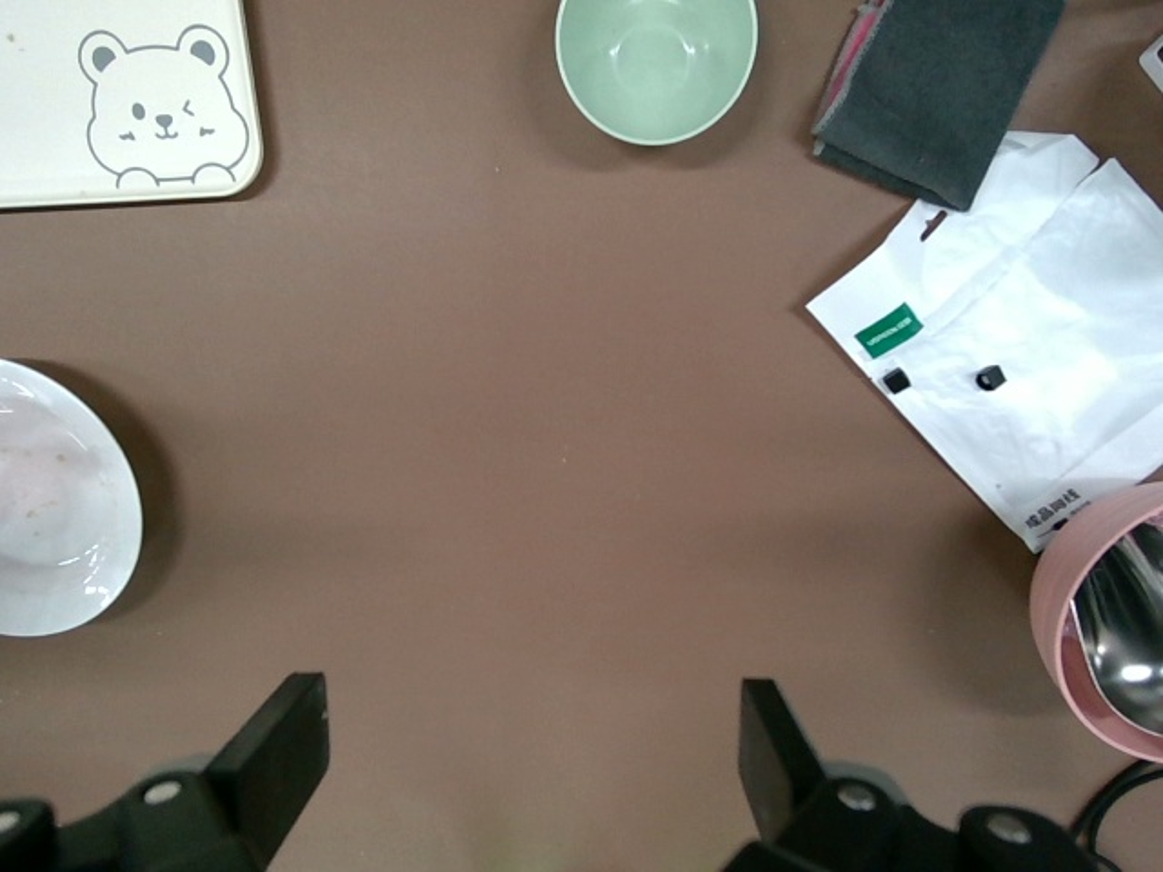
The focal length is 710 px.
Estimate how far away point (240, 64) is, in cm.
47.6
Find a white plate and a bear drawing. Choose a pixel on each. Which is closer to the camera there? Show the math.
White plate: at (69, 504), depth ≈ 55.6 cm
Bear drawing: at (168, 122), depth ≈ 48.8 cm
Depths: 48.8 < 55.6
Closer: bear drawing
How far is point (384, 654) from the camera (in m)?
0.58
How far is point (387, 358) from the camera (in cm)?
52.4
